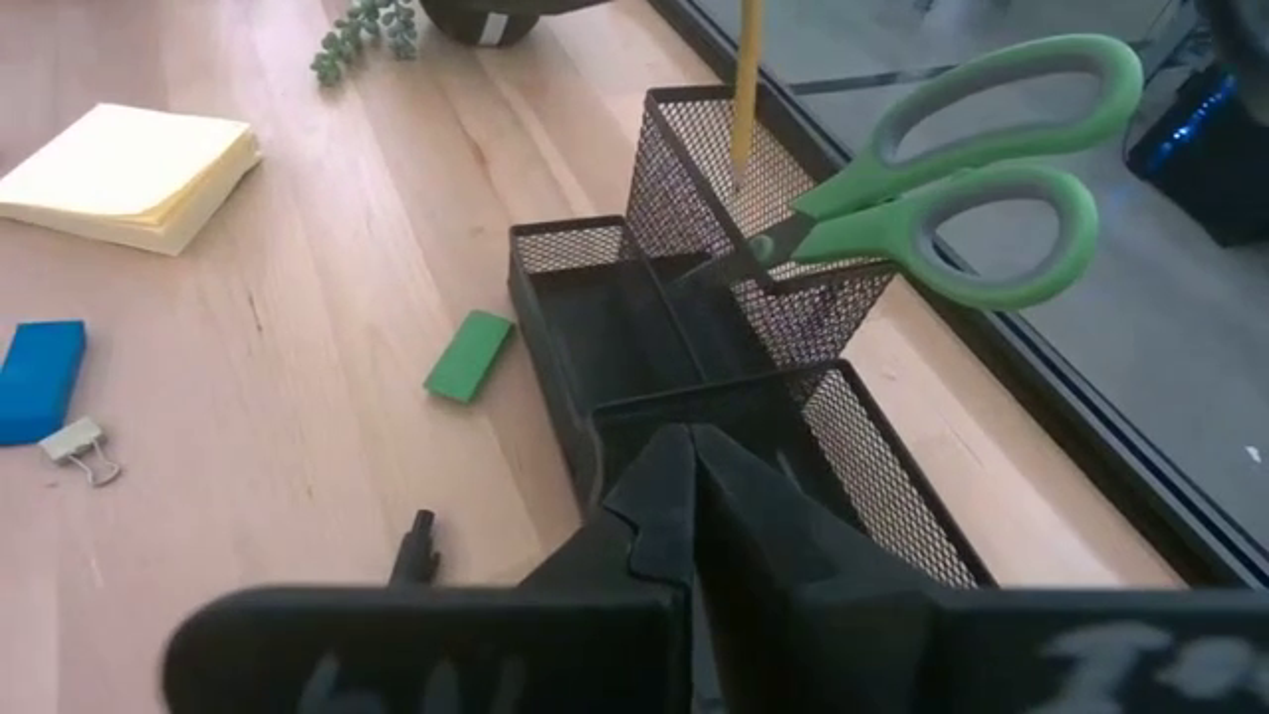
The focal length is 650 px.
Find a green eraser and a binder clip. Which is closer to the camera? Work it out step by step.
Green eraser: pixel (470, 356), depth ≈ 27.0 cm
Binder clip: pixel (74, 447), depth ≈ 21.7 cm
Compare the depths: 21.7 < 27.0
Answer: binder clip
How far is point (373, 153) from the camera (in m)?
0.344
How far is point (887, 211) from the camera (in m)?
0.199
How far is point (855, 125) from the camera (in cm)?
213.6
